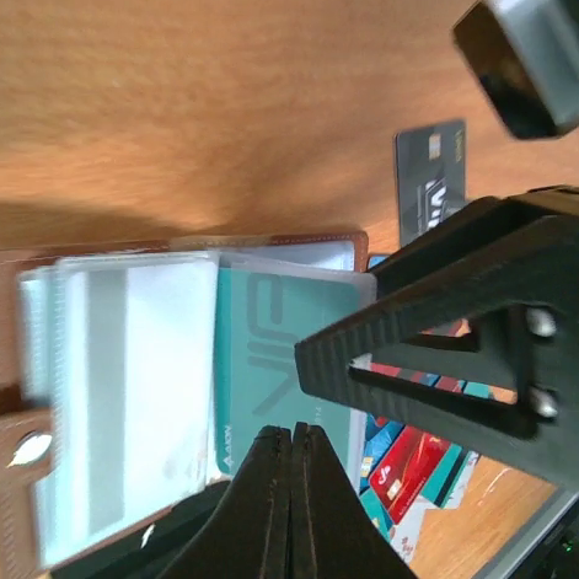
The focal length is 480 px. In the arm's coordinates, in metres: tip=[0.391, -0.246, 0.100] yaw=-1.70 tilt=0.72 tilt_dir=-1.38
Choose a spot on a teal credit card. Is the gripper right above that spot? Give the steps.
Teal credit card: at (268, 311)
Spot straight below the gripper: (139, 340)
Offset right in the image ≈ 0.041 m
Offset up in the image ≈ 0.005 m
Image right, in the arm's axes = (cos(yaw), sin(yaw)) = (cos(-1.70), sin(-1.70)) = (-0.129, -0.992)
Image up, in the arm's axes = (-sin(yaw), cos(yaw)) = (0.992, -0.129)
Move = offset right * image right + offset up * image up = 0.041 * (-0.129, -0.992) + 0.005 * (0.992, -0.129) = (0.000, -0.041) m
New position = tip + move = (0.391, -0.246) + (0.000, -0.041) = (0.391, -0.287) m
Length of the move = sqrt(0.000^2 + (-0.041)^2) = 0.041 m
Lined up (within 0.02 m)? 0.041 >= 0.02, so no
